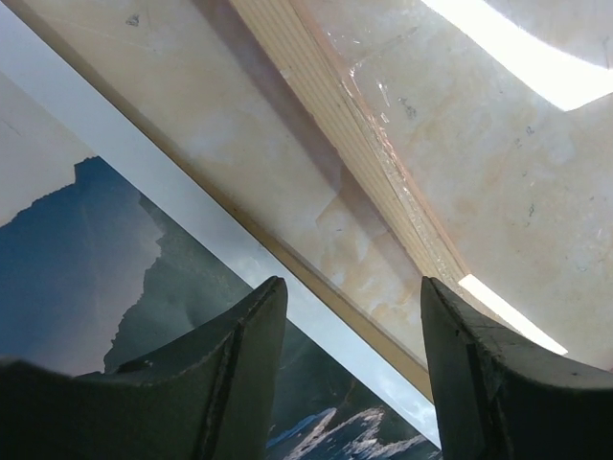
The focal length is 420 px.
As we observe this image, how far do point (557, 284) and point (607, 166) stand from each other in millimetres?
64

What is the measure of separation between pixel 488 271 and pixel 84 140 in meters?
0.176

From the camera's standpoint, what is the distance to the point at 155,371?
6.9 centimetres

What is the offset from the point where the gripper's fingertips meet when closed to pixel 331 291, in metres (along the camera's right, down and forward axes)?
(-0.005, 0.008, 0.037)

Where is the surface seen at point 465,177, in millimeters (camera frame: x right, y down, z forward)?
(69, -23, 173)

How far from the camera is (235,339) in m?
0.091

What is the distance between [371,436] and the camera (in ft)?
0.724

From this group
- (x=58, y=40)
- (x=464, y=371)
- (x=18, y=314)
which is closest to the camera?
(x=464, y=371)

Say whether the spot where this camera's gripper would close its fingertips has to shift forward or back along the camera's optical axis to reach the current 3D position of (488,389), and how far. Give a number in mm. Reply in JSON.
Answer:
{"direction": "back", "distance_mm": 77}

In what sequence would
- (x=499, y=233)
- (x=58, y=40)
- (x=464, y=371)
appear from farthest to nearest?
1. (x=499, y=233)
2. (x=58, y=40)
3. (x=464, y=371)

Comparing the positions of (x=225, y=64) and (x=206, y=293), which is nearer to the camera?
(x=225, y=64)

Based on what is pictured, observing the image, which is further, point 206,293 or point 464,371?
point 206,293

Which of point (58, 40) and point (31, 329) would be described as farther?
point (31, 329)

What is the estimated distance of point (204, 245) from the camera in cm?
16.5

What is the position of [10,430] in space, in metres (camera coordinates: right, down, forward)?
(-0.025, 0.017, 0.037)

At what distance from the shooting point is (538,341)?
8.59 inches

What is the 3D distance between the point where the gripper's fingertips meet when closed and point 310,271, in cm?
3.5

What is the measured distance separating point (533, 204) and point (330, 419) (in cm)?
14.6

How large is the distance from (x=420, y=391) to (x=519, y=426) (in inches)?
6.63

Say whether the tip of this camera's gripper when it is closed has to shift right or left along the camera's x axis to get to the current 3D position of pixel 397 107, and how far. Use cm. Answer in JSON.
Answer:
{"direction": "right", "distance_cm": 1.9}

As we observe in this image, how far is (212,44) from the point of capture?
140 millimetres

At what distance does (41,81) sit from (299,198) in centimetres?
9.1

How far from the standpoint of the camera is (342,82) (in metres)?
0.150

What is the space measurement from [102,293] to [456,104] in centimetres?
15.6

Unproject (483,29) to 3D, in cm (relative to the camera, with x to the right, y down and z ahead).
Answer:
(6.7, -7.6, 15.0)

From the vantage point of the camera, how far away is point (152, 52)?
138 millimetres

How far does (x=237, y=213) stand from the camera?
6.46 inches
